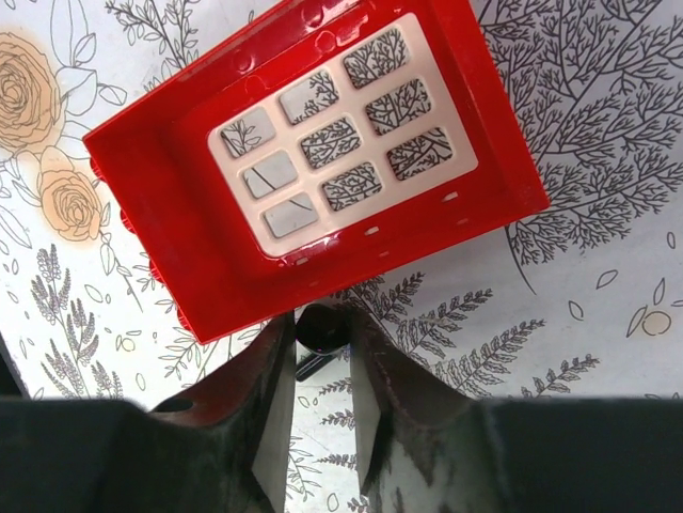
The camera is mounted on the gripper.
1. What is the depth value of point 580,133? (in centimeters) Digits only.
12.3
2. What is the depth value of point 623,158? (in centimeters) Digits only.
12.3
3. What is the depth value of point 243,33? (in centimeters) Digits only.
10.5
